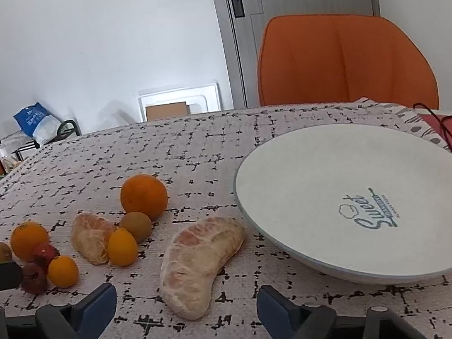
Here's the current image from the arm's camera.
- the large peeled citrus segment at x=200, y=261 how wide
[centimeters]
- 3.9 centimeters
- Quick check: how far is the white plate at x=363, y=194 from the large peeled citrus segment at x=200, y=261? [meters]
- 0.154 meters
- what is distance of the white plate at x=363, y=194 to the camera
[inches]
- 9.2 inches
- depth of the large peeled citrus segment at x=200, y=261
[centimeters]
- 20.5 centimeters
